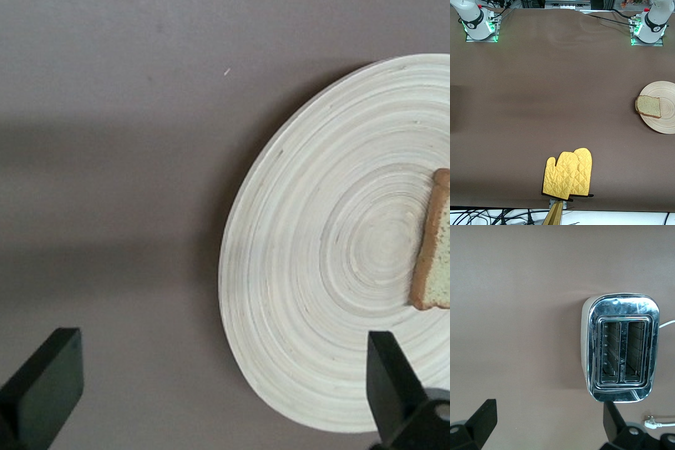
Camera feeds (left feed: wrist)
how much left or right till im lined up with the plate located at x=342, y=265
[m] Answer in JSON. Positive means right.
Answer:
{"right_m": 0.076}
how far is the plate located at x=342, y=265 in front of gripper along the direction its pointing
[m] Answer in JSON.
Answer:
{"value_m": 0.208}
